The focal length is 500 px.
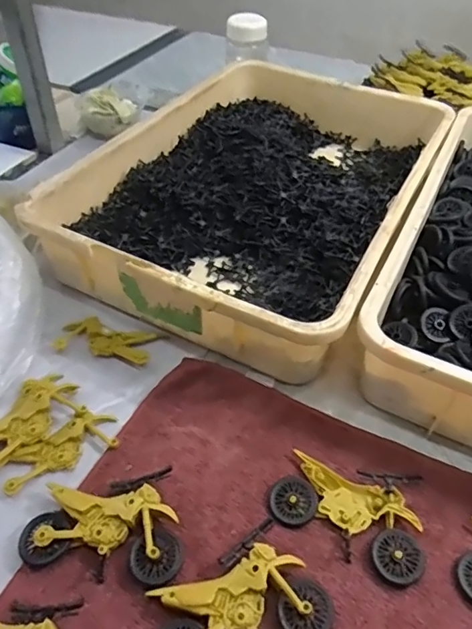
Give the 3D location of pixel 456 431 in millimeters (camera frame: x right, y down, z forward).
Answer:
(190, 100, 426)

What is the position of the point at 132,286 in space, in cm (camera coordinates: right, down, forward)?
(-10.5, -2.9, 50.2)

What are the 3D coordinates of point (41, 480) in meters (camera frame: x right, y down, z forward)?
(-0.159, 0.136, 0.406)

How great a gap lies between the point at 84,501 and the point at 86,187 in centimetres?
35.6

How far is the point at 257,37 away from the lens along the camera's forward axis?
0.821m

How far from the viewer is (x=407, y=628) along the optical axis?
33.8 centimetres

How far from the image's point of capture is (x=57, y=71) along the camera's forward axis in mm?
1237

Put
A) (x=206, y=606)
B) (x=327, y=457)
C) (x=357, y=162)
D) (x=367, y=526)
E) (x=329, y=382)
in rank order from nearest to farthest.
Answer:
(x=206, y=606), (x=367, y=526), (x=327, y=457), (x=329, y=382), (x=357, y=162)

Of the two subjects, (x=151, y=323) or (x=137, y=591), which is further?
(x=151, y=323)

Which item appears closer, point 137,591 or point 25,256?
point 137,591

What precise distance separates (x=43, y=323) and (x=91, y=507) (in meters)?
0.213

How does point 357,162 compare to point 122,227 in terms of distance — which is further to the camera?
point 357,162

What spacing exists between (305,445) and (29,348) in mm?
276

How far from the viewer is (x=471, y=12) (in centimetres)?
231.0

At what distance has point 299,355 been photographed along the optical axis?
1.467 ft

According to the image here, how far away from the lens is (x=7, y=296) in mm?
466

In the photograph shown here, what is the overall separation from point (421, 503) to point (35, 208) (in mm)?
463

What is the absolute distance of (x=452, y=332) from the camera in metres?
0.484

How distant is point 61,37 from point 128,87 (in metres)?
0.372

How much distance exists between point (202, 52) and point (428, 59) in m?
0.488

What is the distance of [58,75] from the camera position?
4.084 ft

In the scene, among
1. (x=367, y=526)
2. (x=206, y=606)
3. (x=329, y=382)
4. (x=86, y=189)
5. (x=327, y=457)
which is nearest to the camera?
(x=206, y=606)

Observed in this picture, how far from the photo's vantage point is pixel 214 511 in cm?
38.5
